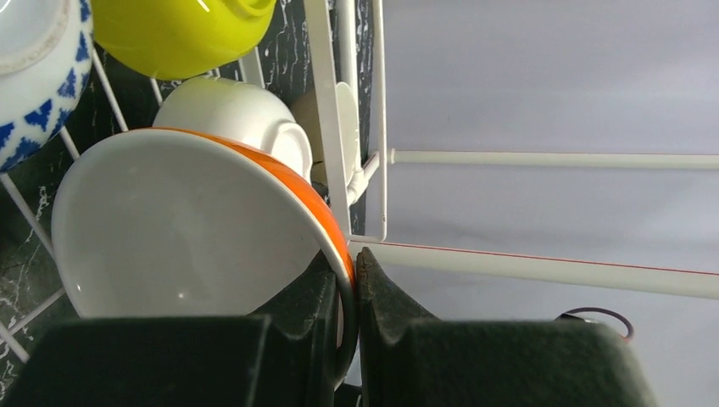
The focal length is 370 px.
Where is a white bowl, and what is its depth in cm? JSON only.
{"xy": [218, 106], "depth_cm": 18.1}
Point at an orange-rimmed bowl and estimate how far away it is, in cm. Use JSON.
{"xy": [186, 214], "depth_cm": 14.6}
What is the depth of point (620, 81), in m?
0.66
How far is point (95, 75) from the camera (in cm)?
19.4
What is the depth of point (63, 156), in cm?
18.3
